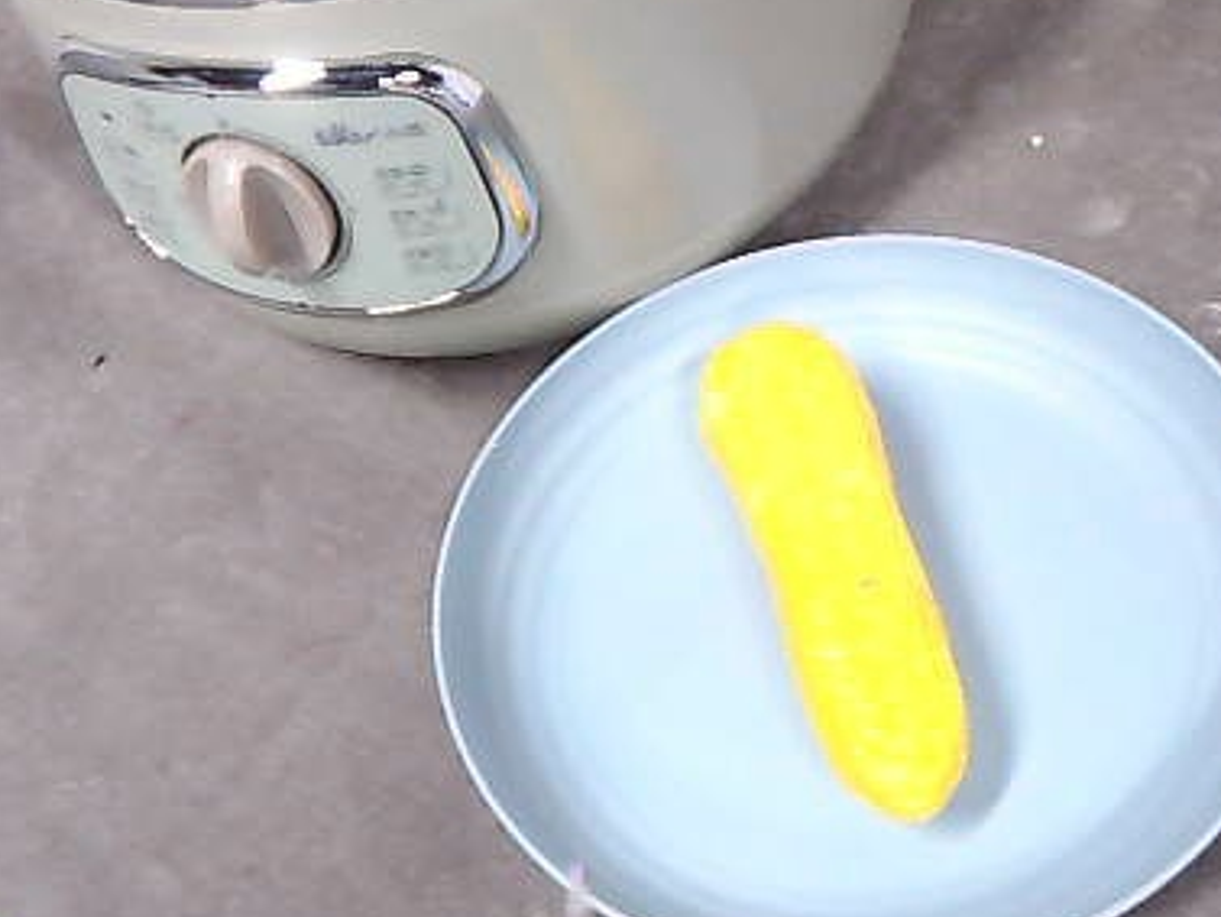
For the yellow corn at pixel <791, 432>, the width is 3 cm.
